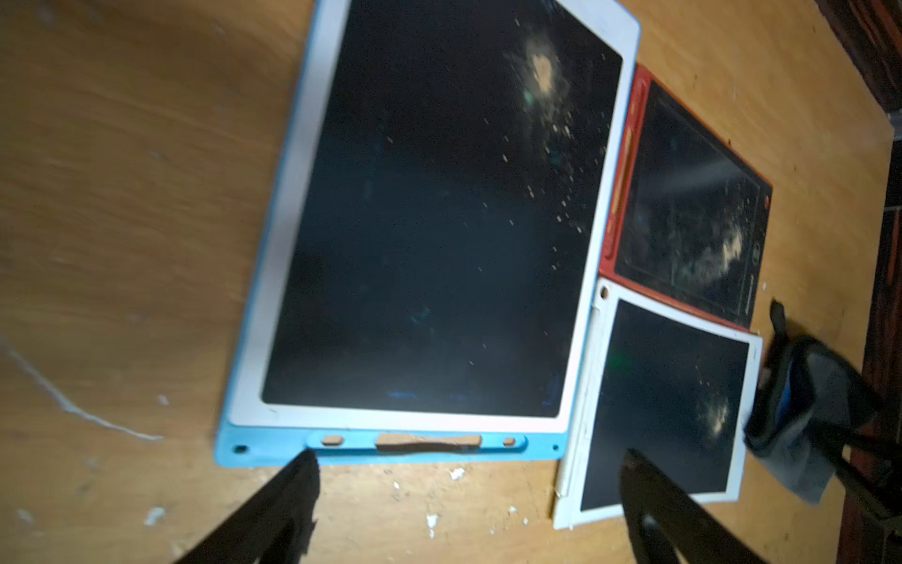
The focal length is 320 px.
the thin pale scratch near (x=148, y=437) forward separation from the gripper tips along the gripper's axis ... 0.8 inches.
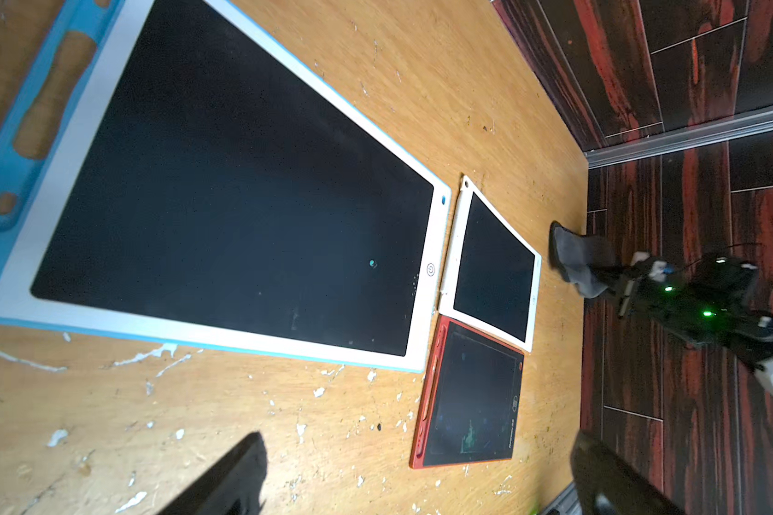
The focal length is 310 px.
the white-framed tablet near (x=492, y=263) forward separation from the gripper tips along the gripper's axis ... 12.6 inches.
